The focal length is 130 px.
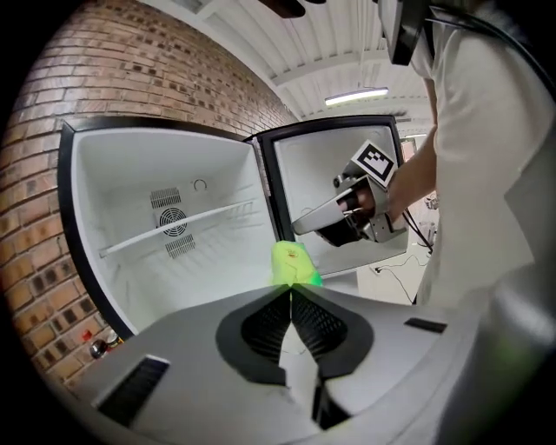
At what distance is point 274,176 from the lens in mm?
317

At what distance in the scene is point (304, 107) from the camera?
217.7 cm

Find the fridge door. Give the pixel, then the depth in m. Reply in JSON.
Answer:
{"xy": [321, 157], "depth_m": 0.295}

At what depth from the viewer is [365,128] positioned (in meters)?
0.254

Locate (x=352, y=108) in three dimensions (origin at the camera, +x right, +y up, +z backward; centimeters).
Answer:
(142.2, 236.1, -214.3)

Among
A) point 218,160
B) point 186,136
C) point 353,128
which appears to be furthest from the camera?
point 218,160

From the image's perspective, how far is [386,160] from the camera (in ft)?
0.459

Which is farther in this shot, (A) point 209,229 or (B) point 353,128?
(A) point 209,229

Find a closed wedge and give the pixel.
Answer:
(304,227)

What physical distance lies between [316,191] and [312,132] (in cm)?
14.6

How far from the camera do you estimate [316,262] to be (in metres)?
0.360

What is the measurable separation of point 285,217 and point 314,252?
0.127 meters

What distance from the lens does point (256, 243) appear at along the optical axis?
39.3 cm

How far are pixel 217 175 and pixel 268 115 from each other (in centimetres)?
125.2

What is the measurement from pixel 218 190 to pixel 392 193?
45.1 centimetres

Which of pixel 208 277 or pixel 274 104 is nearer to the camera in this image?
pixel 208 277

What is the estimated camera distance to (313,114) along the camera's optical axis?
7.914ft

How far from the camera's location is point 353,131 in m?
0.263

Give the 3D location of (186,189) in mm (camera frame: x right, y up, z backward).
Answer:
(-309, 91, -347)
